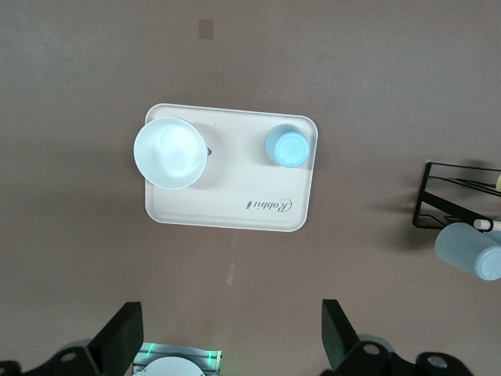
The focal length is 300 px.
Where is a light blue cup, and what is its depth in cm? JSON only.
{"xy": [287, 148], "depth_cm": 46.3}
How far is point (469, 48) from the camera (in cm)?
52.3
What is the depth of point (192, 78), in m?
0.521
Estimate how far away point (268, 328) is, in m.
0.654
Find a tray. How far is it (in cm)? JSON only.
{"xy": [243, 191], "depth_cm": 57.4}
